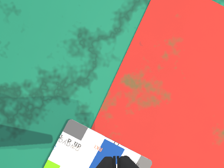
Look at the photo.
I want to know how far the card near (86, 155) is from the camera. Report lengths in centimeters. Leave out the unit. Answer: 18.4
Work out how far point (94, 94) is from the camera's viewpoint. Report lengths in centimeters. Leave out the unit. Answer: 18.5
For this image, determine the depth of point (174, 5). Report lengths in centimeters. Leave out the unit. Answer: 18.4
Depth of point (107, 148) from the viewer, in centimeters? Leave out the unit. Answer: 18.4
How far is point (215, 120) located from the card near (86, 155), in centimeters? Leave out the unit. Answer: 12.2
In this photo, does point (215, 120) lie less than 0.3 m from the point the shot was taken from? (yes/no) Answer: Yes.
